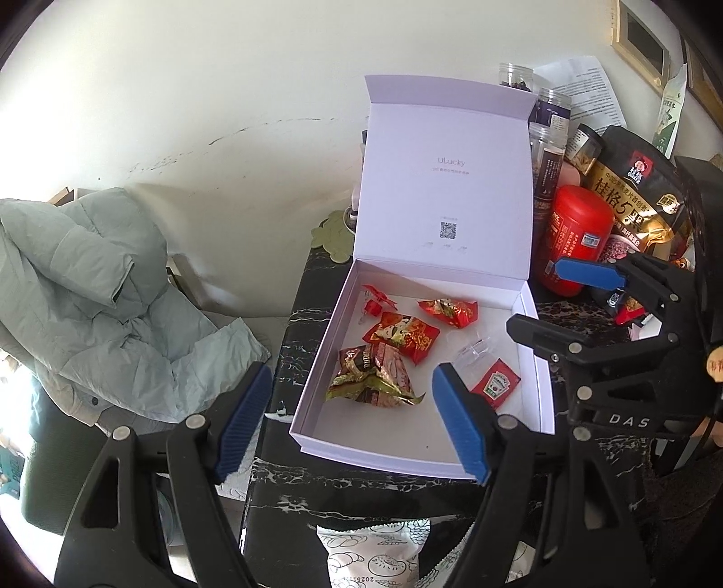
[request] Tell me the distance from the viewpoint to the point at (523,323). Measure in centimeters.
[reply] 13.3
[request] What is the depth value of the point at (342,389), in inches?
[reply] 9.1
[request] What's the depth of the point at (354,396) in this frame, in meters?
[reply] 0.245
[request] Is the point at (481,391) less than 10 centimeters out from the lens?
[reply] no
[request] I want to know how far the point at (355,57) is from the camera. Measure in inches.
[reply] 13.3
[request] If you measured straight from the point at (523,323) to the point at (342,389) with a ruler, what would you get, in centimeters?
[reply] 15.9
